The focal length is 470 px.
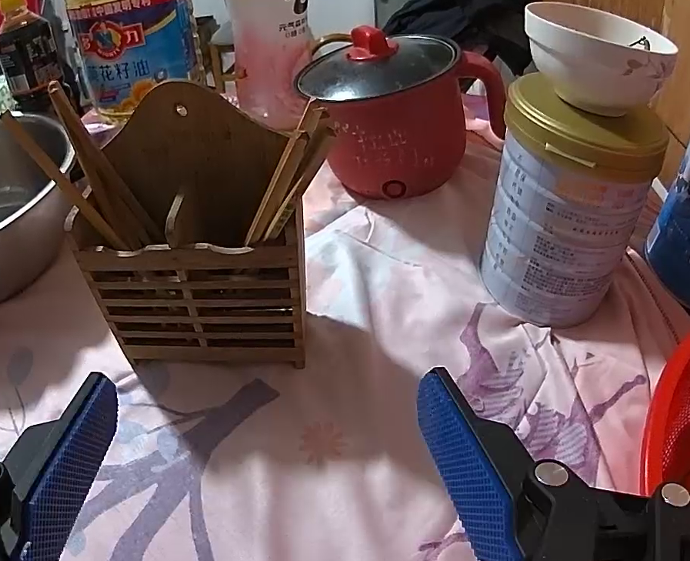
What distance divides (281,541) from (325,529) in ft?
0.090

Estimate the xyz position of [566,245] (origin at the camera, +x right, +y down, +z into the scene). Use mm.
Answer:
(164, -23, 322)

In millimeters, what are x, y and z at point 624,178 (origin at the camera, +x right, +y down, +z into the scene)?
(188, -63, 271)

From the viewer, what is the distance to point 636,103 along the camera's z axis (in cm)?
25.6

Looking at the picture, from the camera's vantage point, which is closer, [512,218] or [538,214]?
[538,214]

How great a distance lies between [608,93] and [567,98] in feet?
0.118

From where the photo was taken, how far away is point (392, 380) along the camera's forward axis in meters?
0.342

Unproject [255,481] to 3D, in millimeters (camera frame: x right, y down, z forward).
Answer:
(-54, 131, 285)

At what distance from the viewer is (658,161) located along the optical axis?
0.268 meters

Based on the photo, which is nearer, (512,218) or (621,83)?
(621,83)

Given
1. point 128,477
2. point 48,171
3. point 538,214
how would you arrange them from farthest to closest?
point 538,214, point 128,477, point 48,171

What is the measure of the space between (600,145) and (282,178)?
201mm

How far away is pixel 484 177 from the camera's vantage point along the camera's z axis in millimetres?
488

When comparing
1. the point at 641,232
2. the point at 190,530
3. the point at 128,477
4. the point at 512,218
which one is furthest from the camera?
the point at 641,232

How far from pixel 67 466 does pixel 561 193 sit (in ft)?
1.028

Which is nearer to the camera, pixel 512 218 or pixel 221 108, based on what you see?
pixel 221 108

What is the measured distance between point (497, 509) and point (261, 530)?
22.2cm

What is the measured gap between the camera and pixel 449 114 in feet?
1.388

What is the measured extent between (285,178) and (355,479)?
192mm

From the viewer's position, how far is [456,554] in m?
0.250

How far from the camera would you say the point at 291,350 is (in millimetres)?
333

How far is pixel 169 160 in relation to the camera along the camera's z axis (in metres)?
0.284

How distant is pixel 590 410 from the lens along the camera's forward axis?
311 millimetres
